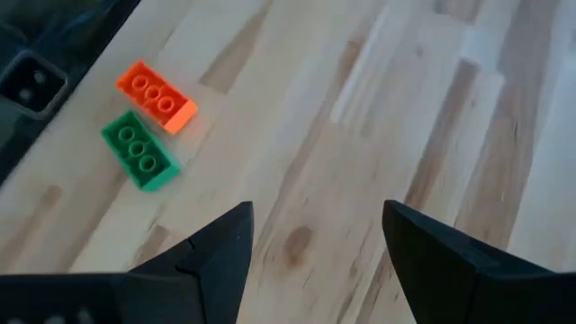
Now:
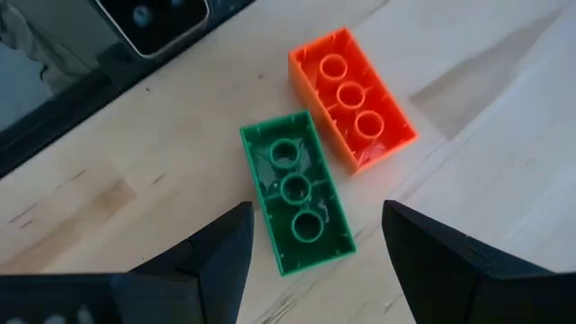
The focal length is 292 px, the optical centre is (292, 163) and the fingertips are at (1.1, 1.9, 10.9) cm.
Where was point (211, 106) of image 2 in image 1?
[88, 128]
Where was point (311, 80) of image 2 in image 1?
[130, 93]
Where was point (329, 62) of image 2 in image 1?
[137, 81]
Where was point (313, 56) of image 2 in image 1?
[128, 81]
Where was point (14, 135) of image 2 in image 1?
out of view
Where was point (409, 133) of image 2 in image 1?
[185, 100]
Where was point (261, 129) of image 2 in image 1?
[110, 127]
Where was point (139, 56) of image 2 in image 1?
[36, 116]
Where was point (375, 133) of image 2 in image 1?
[169, 107]
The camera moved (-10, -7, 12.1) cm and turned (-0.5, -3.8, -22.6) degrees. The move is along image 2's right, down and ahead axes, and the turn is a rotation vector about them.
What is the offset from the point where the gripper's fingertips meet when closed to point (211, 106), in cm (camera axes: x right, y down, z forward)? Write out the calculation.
Match in image 1: (88, 128)
Lens distortion: too large to triangulate
Estimated depth ≈ 15.6 cm
Right of the camera = (x - centre x) · depth / focal length = (211 - 292) · 15.6 / 292 = -4.3 cm
Down from the camera = (y - centre y) · depth / focal length = (106 - 163) · 15.6 / 292 = -3.0 cm
From the fingertips = (right, down, depth) - fingertips = (-4.3, -3.0, 15.6) - (1.1, 1.9, 10.9) = (-5.4, -4.9, 4.7) cm
Between the fingers? no
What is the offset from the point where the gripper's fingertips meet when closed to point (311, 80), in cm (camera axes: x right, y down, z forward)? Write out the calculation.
Match in image 1: (130, 93)
Lens distortion: small
Without the rotation = (130, 93) rotated by (0.5, 3.8, 22.6) degrees = (192, 41)
Disparity in x = 192 - 311 = -119 px
Pixels from centre = 192 - 292 = -100 px
Depth = (focal length · move right - pixels from centre · move ahead) / disparity = (292 · (-10) - (-100) · 12.1) / (-119) = (-2920 - (-1210)) / (-119) = -1710 / (-119) = 14.4 cm
Right of the camera = (x - centre x) · depth / focal length = (311 - 292) · 14.4 / 292 = 0.9 cm
Down from the camera = (y - centre y) · depth / focal length = (80 - 163) · 14.4 / 292 = -4.1 cm
From the fingertips = (right, down, depth) - fingertips = (0.9, -4.1, 14.4) - (1.1, 1.9, 10.9) = (-0.2, -6.0, 3.5) cm
Between the fingers? no
